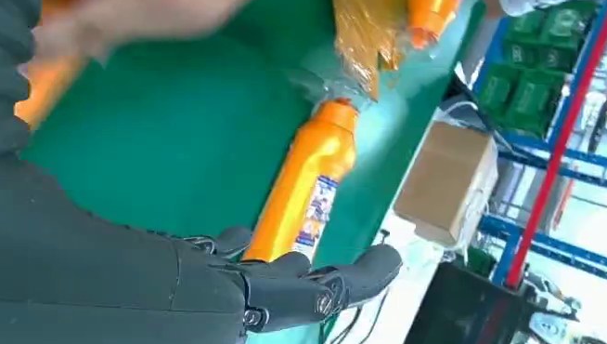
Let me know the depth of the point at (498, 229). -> 2.191 m.
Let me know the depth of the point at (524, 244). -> 1.992 m.
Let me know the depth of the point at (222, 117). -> 0.390 m.
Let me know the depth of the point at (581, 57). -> 2.230 m.
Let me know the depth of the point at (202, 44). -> 0.344 m.
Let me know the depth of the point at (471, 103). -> 0.742 m.
